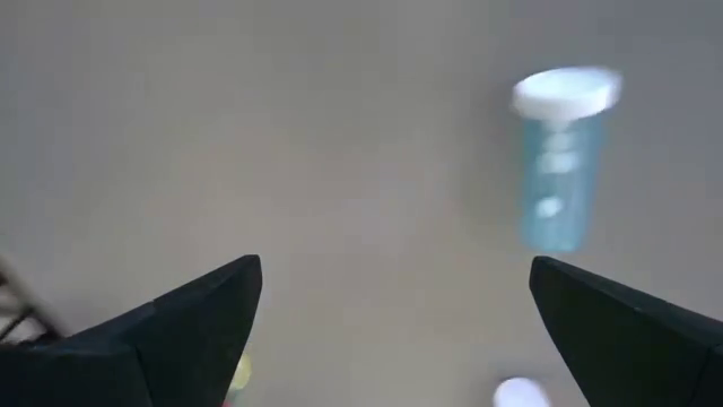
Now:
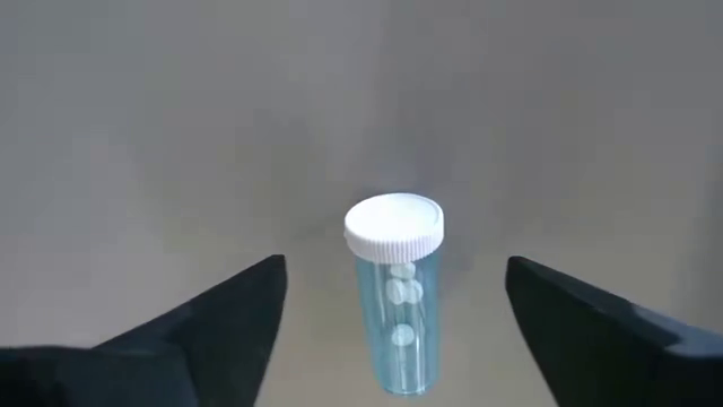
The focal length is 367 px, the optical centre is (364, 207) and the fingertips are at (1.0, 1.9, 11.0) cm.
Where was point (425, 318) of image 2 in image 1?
[581, 182]
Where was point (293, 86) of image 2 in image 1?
out of view
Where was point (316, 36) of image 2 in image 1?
out of view
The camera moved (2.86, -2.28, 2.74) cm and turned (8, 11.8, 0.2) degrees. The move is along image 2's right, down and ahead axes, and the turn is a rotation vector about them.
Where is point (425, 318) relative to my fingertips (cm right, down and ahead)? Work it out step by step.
Match in image 1: (581, 182)
Lens distortion: small
With the camera's turn undone = (581, 182) rotated by (-8, -11.8, -0.2) degrees = (489, 233)
Disparity in y = 233 − 318 = -85 px
Pixels from centre = 233 − 207 = 26 px
Depth = (focal length × move down − pixels from centre × move ahead) ÷ disparity = (367 × (-2.28) − 26 × 2.74) ÷ (-85) = (-836.76 − 71.24) ÷ (-85) = -908 ÷ (-85) = 10.7 cm
Right of the camera = (x − centre x) × depth ÷ focal length = (425 − 364) × 10.7 ÷ 367 = 1.8 cm
Down from the camera = (y − centre y) × depth ÷ focal length = (318 − 207) × 10.7 ÷ 367 = 3.2 cm
From the fingertips = (right, down, depth) − fingertips = (1.8, 3.2, 10.7) − (1.0, 1.9, 11.0) = (0.8, 1.3, -0.3) cm
Would the fingertips close on that exact spot? maybe
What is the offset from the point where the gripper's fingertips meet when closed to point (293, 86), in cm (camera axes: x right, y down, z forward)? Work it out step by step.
Match in image 1: out of view, so can't triangulate
Depth by eye ≈ 10.1 cm
Right of the camera = (x − centre x) × depth ÷ focal length = (293 − 364) × 10.1 ÷ 367 = -2.0 cm
Down from the camera = (y − centre y) × depth ÷ focal length = (86 − 207) × 10.1 ÷ 367 = -3.3 cm
From the fingertips = (right, down, depth) − fingertips = (-2.0, -3.3, 10.1) − (1.0, 1.9, 11.0) = (-3.0, -5.2, -0.9) cm
Would the fingertips close on that exact spot? no
